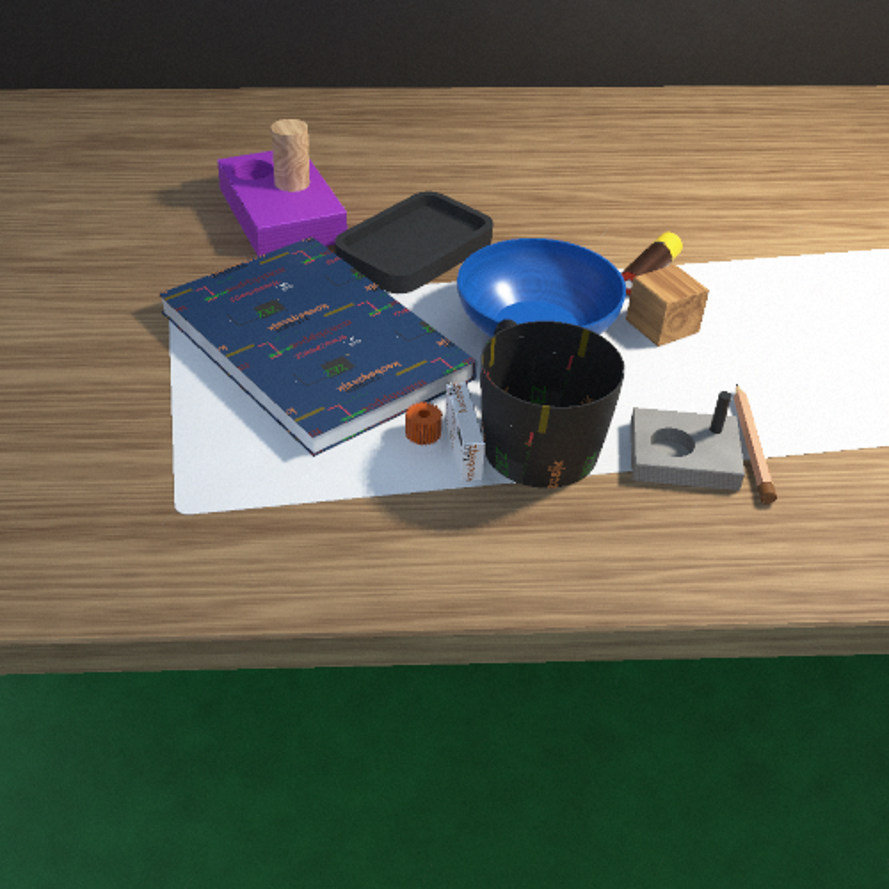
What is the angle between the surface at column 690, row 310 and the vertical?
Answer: 0°
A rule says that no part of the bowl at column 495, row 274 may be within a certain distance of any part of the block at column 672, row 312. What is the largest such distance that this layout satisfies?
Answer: 9mm
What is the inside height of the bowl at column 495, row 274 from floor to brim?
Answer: 36mm
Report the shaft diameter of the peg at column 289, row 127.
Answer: 29mm
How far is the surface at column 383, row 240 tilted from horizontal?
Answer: 1°
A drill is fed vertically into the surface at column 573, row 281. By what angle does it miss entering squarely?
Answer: 46°
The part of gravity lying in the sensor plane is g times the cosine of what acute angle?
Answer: 41°
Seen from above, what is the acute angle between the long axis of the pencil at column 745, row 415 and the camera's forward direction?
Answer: 2°
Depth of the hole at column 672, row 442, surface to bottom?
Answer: 11mm
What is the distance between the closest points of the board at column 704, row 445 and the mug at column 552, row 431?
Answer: 19mm
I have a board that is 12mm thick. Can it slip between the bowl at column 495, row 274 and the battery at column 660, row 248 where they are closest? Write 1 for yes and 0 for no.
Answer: 1
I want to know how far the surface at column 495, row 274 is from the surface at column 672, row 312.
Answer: 136mm
